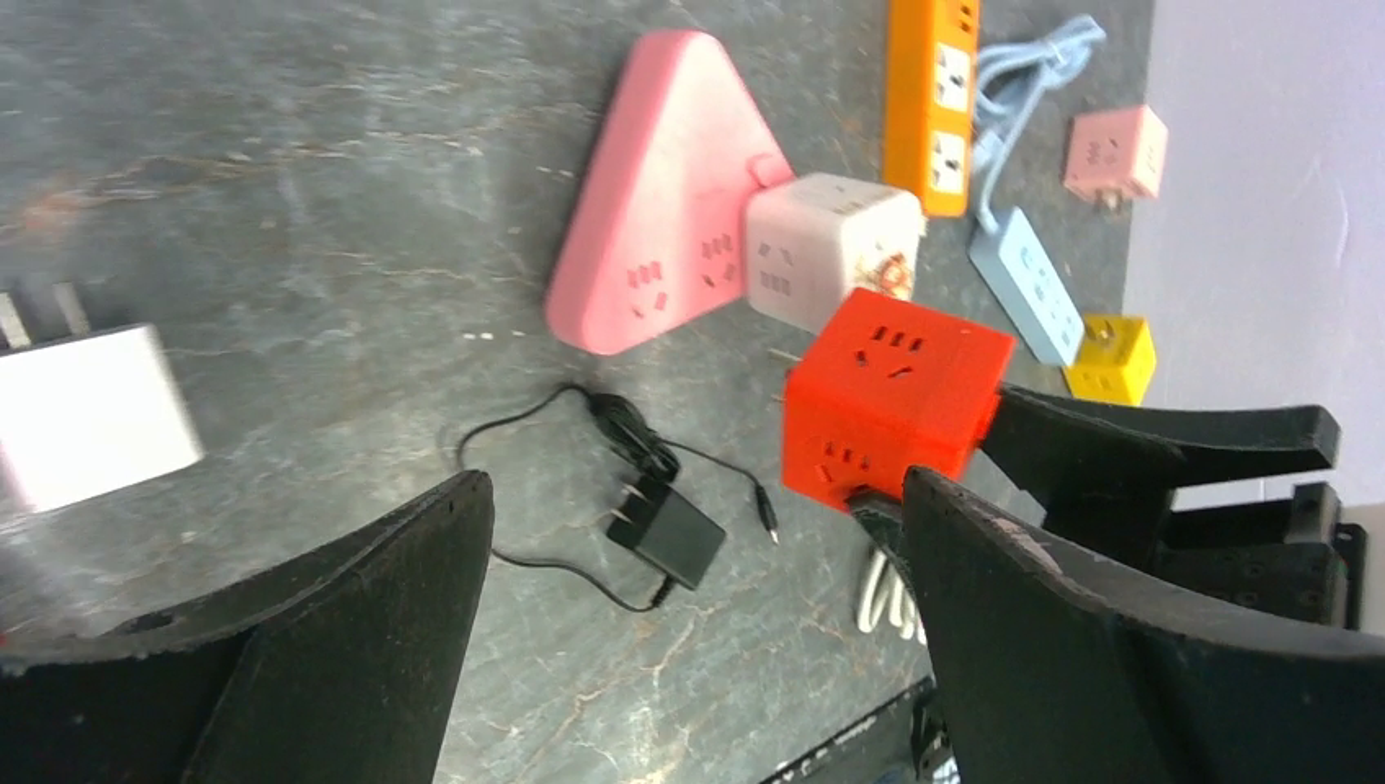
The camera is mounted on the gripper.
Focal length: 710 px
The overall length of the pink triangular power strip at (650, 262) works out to twelve centimetres.
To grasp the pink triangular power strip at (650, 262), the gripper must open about seven centimetres.
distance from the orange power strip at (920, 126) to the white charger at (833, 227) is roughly eighteen centimetres
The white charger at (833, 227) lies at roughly twenty-eight centimetres from the camera.
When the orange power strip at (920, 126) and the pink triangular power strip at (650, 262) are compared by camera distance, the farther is the orange power strip.
